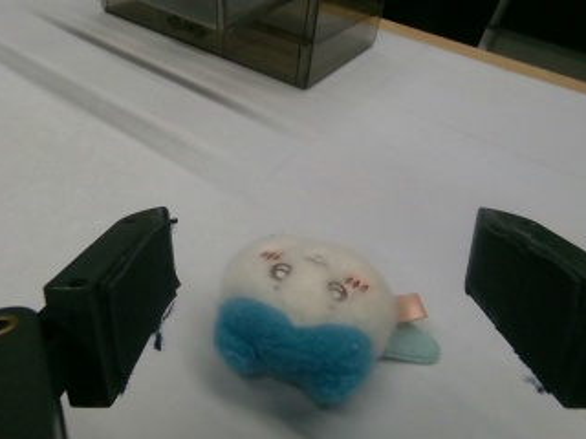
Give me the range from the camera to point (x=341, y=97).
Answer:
~0.307 m
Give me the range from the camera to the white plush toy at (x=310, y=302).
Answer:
~0.137 m
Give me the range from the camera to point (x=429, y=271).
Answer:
~0.194 m
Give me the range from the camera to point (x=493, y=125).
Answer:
~0.302 m
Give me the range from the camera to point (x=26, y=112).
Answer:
~0.251 m
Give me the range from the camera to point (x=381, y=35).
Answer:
~0.411 m
